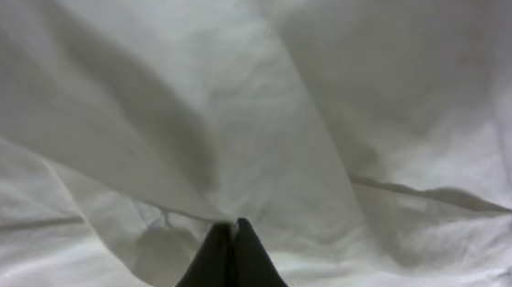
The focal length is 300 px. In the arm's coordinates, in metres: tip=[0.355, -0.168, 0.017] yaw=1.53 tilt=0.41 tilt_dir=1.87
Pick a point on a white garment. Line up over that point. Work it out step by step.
White garment: pixel (169, 120)
Spot straight below the gripper: (216, 208)
Offset right in the picture ≈ -0.014 m
Offset up in the picture ≈ 0.034 m
Picture right, in the arm's axes = (cos(yaw), sin(yaw)) = (cos(1.53), sin(1.53)) = (0.041, 0.999)
Picture up, in the arm's axes = (-sin(yaw), cos(yaw)) = (-0.999, 0.041)
Move = offset right * picture right + offset up * picture up = -0.014 * (0.041, 0.999) + 0.034 * (-0.999, 0.041) = (-0.035, -0.013) m
Goal = tip + move = (0.355, -0.168) + (-0.035, -0.013) = (0.320, -0.181) m
Length of the move = sqrt((-0.035)^2 + (-0.013)^2) = 0.037 m
Lined up to begin with (within 0.02 m)? 0.037 >= 0.02, so no
